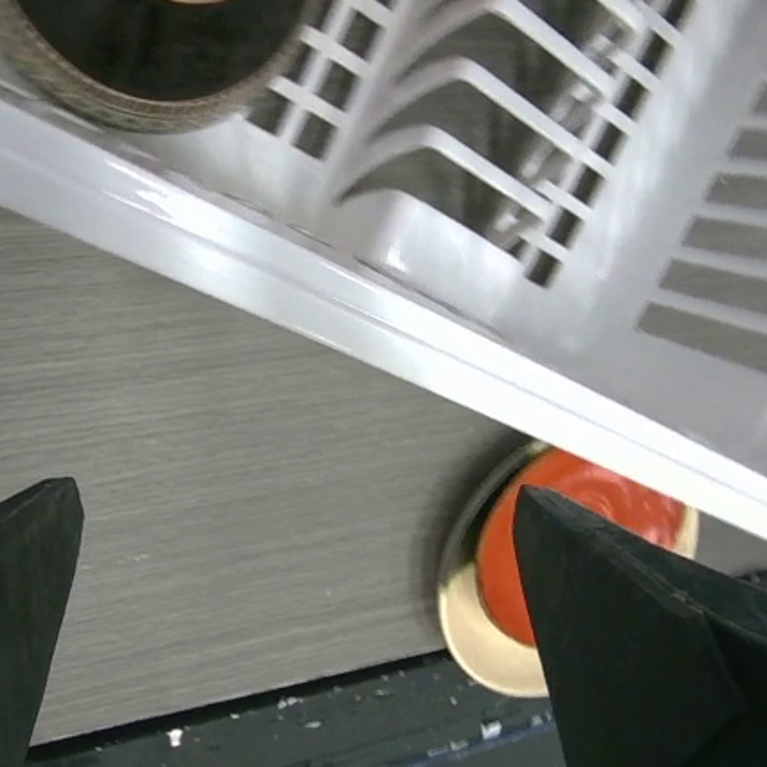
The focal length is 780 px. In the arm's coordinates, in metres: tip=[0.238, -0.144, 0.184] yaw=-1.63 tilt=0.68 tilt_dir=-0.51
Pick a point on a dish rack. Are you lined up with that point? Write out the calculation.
Dish rack: at (659, 206)
Going straight down, the gripper lands at: (151, 334)
Offset right in the picture ≈ 0.222 m
Offset up in the picture ≈ 0.049 m
Picture right, in the arm's axes = (cos(yaw), sin(yaw)) = (cos(-1.63), sin(-1.63)) = (-0.059, -0.998)
Picture up, in the arm's axes = (-sin(yaw), cos(yaw)) = (0.998, -0.059)
Move = offset right × picture right + offset up × picture up = 0.222 × (-0.059, -0.998) + 0.049 × (0.998, -0.059) = (0.036, -0.224) m
Goal = tip + move = (0.238, -0.144) + (0.036, -0.224) = (0.274, -0.368) m
Length of the move = √(0.036² + (-0.224)²) = 0.227 m
Lined up (within 0.02 m)? 0.227 ≥ 0.02, so no
